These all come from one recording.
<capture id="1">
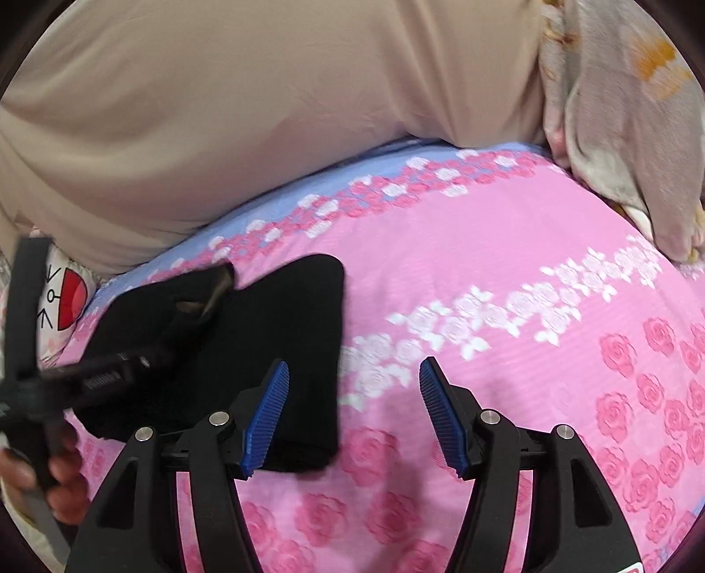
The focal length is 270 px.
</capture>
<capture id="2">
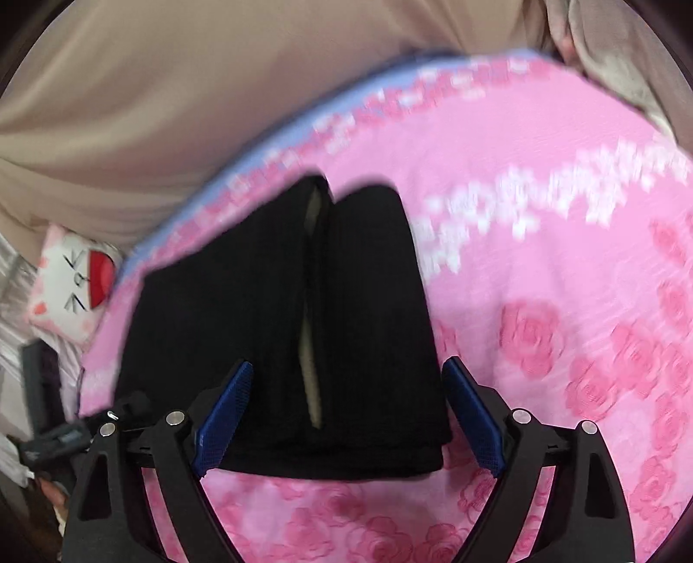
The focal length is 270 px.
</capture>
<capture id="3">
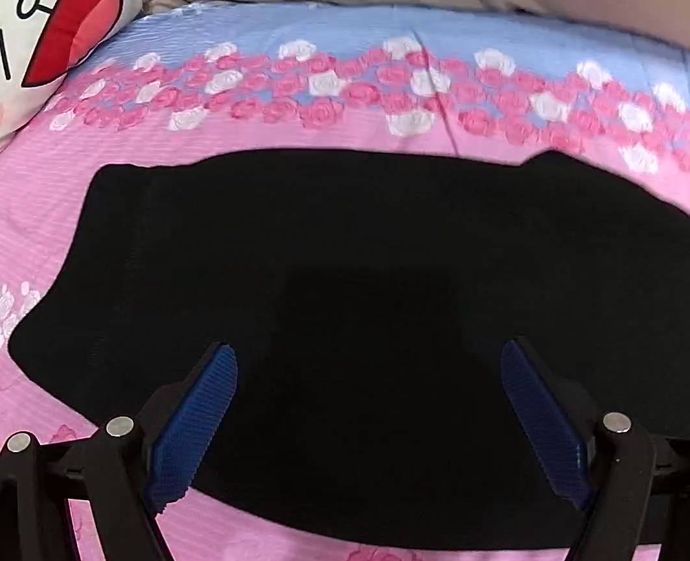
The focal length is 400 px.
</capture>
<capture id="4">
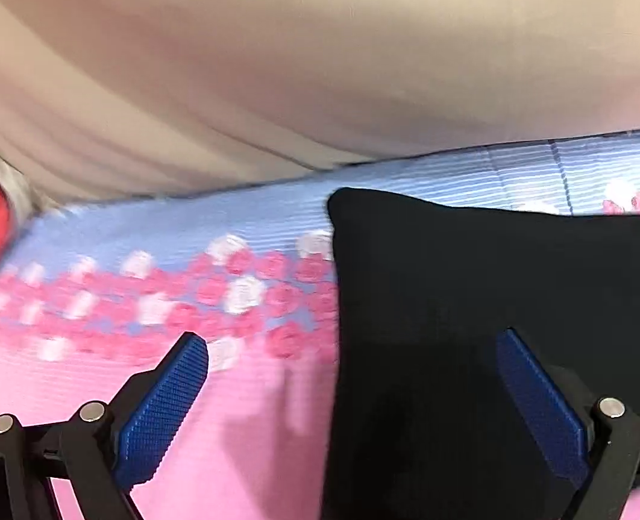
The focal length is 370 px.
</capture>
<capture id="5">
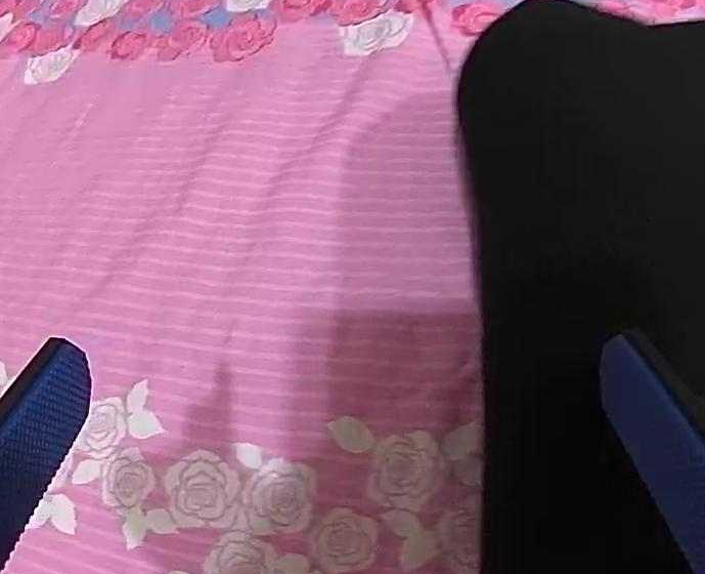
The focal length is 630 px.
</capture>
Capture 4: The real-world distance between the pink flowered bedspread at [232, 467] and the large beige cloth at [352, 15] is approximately 283 mm.
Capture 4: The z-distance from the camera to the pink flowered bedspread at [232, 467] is 201 mm.
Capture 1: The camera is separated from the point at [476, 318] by 188 mm.
